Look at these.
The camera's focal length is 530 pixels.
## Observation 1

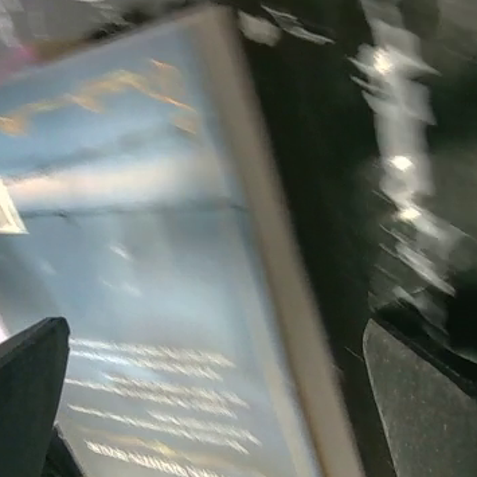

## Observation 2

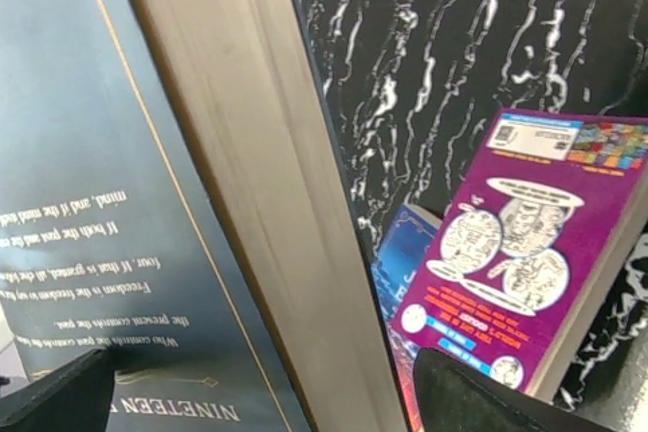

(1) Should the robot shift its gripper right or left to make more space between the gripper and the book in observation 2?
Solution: Left
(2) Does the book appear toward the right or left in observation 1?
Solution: Left
